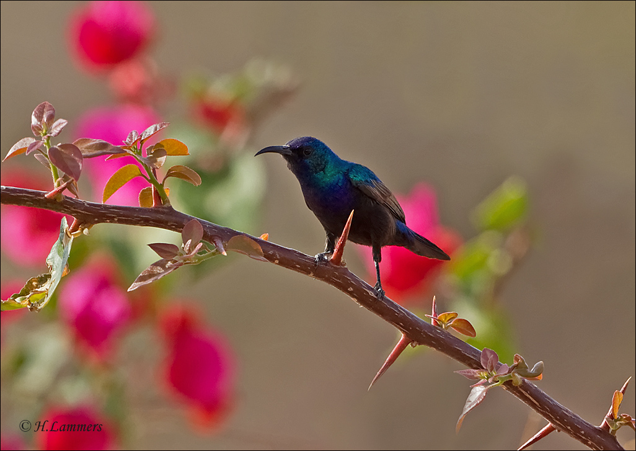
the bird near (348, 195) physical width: 0.044 meters.
